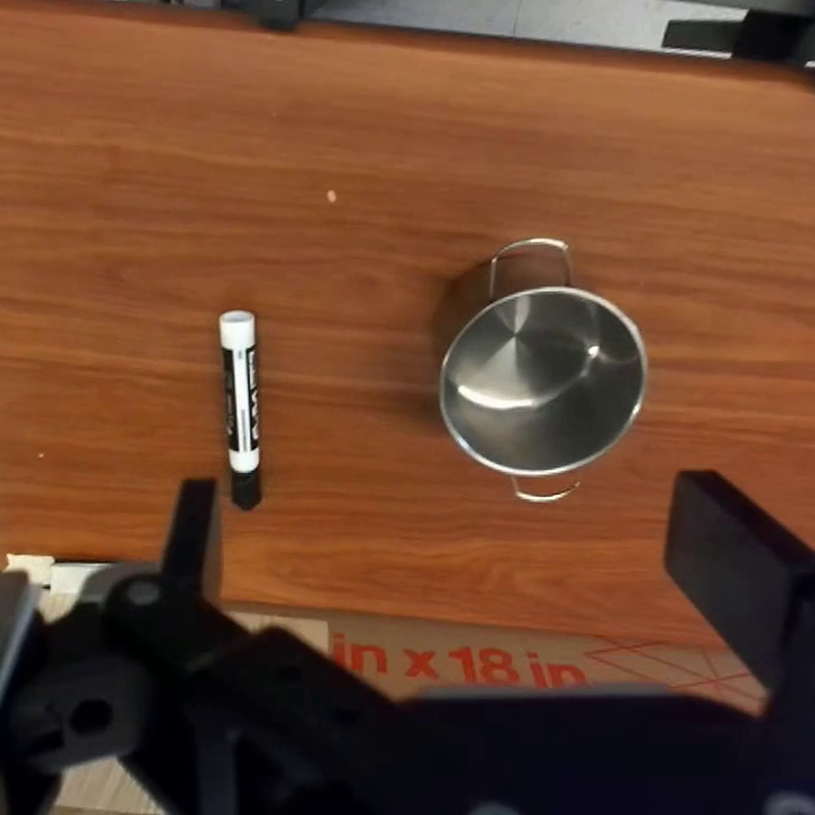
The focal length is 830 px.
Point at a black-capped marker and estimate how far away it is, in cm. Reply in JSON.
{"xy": [242, 397], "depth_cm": 44.0}
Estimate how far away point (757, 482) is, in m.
0.474
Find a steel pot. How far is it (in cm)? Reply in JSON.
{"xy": [542, 379], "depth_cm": 44.0}
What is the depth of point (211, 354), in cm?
45.2
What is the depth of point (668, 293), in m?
0.425
